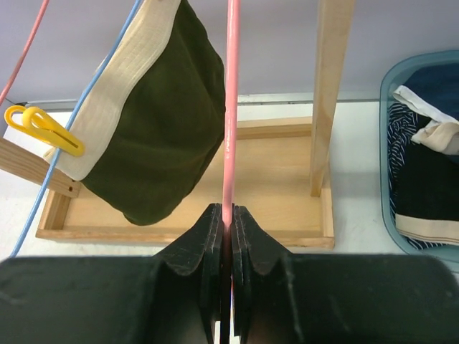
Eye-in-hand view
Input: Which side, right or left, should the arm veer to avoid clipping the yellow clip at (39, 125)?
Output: right
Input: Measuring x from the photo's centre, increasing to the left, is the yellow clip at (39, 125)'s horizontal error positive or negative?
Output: positive
